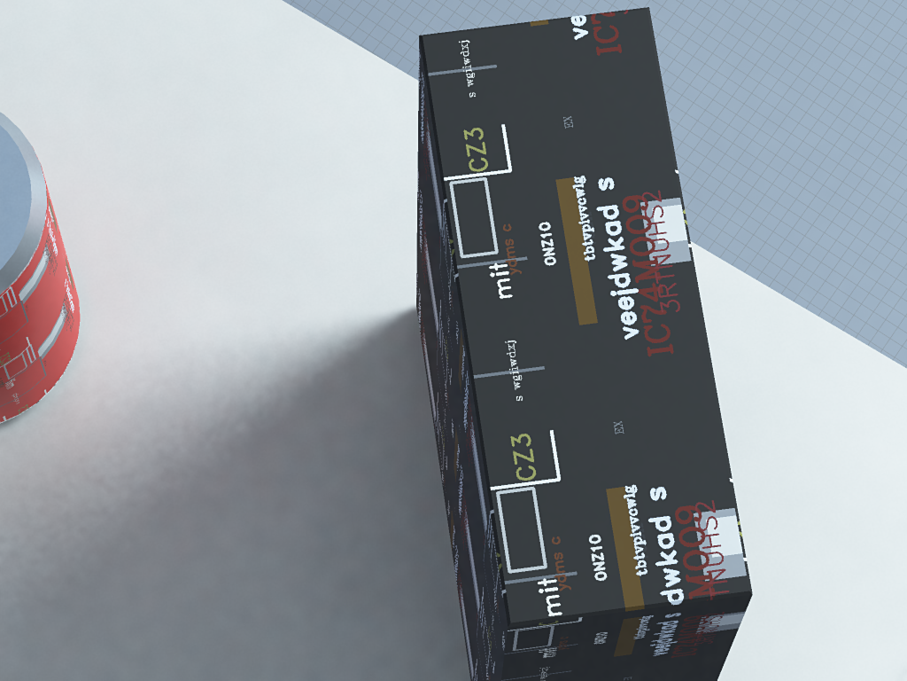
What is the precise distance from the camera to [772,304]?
104.1 cm

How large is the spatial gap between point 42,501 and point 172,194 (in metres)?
0.112

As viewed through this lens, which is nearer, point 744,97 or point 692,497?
point 692,497

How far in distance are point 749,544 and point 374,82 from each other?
0.655ft

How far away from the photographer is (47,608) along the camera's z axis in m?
1.005

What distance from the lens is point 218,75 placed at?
1065mm

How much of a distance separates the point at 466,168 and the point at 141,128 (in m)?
0.256

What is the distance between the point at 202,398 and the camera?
3.373ft

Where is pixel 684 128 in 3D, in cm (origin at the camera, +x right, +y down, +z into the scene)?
(16.9, -15.5, 233.2)

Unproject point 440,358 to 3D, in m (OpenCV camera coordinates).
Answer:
(-0.004, 0.005, 0.935)

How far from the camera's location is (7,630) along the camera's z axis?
1002 mm

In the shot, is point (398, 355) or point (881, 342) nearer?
point (398, 355)

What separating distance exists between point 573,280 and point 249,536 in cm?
23.1

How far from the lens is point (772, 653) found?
1.003 meters

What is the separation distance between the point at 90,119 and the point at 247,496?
0.462 feet

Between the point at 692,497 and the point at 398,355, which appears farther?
the point at 398,355

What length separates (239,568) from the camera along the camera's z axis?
1.010 metres

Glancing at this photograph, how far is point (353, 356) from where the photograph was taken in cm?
103.3

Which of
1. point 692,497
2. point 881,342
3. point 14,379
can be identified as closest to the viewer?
point 692,497

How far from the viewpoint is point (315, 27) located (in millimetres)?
1071

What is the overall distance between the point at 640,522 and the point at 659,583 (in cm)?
1.6

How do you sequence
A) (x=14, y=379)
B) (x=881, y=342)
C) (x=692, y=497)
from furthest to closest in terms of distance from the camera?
1. (x=881, y=342)
2. (x=14, y=379)
3. (x=692, y=497)

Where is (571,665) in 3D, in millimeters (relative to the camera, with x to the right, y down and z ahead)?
(31, 85, 838)
